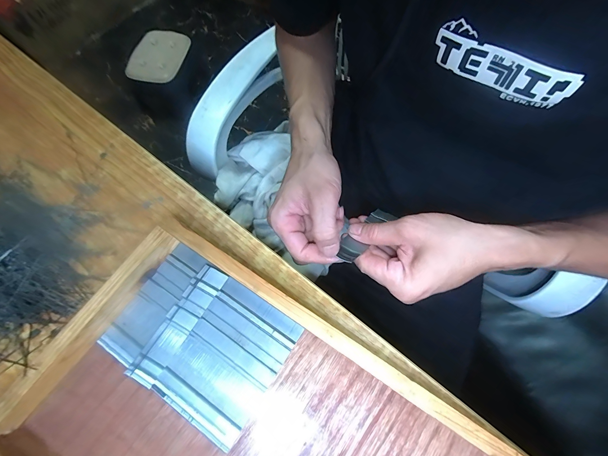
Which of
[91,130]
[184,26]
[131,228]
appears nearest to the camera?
[131,228]

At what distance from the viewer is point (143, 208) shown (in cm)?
27.8

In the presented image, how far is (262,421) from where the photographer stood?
8.21 inches

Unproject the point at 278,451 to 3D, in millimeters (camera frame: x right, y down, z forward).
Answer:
(-19, 163, 202)

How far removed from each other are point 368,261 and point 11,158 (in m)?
0.387

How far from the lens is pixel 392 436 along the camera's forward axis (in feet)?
0.672

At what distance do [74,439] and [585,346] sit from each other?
829 millimetres

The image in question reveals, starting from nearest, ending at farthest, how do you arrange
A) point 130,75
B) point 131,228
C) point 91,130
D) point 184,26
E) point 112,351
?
point 112,351 < point 131,228 < point 91,130 < point 130,75 < point 184,26

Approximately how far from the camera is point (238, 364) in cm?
22.3

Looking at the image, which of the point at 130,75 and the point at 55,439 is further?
the point at 130,75

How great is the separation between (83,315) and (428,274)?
27.4 cm

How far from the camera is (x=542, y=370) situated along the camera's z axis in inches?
21.29

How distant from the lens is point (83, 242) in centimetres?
26.4

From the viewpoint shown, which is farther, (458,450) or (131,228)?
(131,228)

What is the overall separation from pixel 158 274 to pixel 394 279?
209 mm

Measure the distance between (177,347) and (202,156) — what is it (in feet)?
1.005

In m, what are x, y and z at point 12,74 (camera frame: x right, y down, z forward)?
(-0.359, -0.189, 0.341)

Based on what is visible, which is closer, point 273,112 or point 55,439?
point 55,439

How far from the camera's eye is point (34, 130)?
30.8cm

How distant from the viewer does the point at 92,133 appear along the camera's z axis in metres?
0.311

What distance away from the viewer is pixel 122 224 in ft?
0.895

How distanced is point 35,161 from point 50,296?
154 millimetres

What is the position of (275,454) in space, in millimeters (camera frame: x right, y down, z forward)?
(-21, 165, 202)
